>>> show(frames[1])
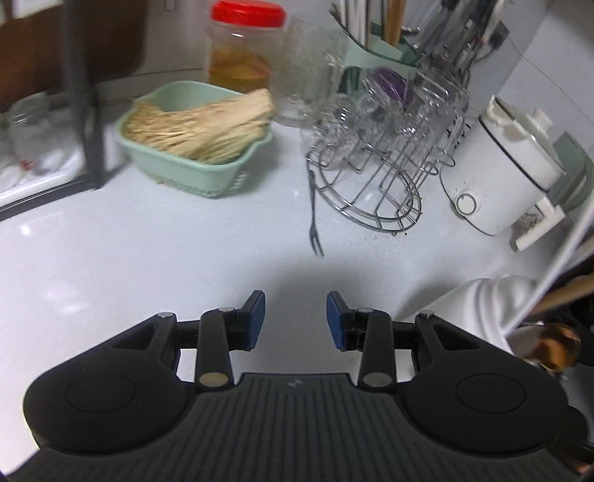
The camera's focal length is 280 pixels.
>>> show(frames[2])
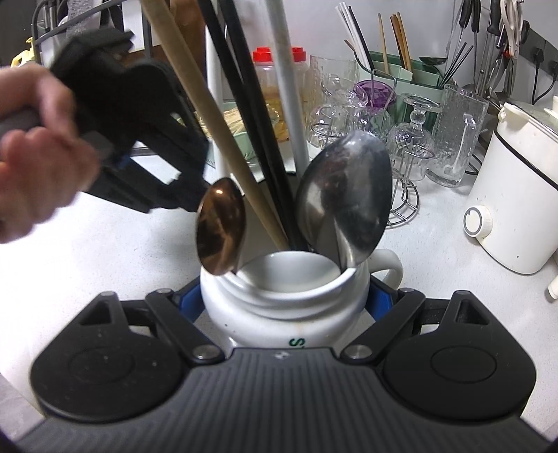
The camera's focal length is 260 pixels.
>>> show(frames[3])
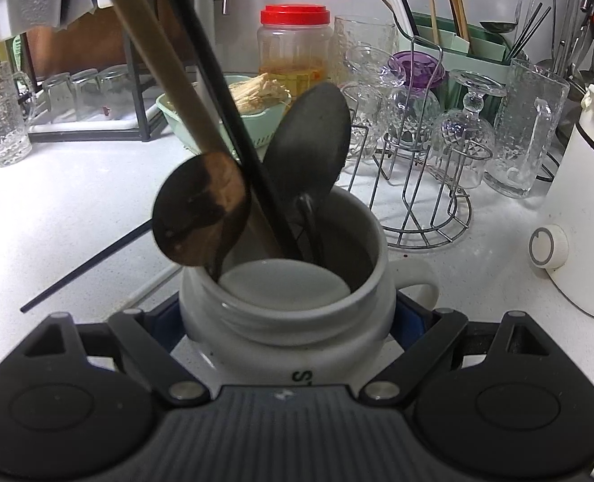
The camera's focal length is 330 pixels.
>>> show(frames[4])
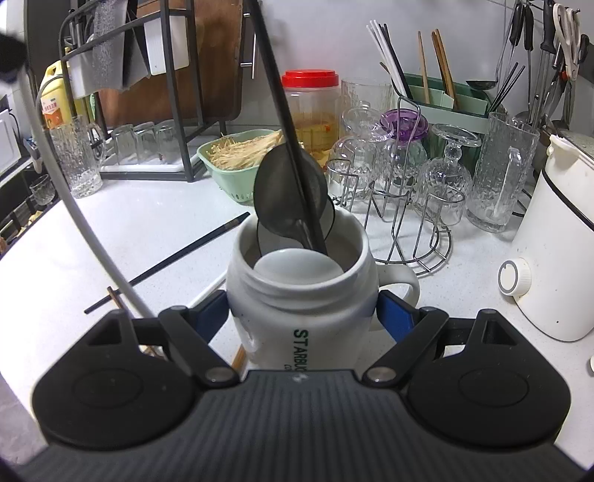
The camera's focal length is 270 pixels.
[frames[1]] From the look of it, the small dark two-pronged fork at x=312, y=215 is 30 cm from the camera.
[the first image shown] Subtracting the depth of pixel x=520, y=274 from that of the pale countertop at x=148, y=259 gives -16 cm.
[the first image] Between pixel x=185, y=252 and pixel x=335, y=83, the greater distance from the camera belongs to pixel x=335, y=83.
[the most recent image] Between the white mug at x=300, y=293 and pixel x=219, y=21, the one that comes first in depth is the white mug at x=300, y=293.
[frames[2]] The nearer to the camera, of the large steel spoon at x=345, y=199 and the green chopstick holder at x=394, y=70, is the large steel spoon.
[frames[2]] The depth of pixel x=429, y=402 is 4 cm.
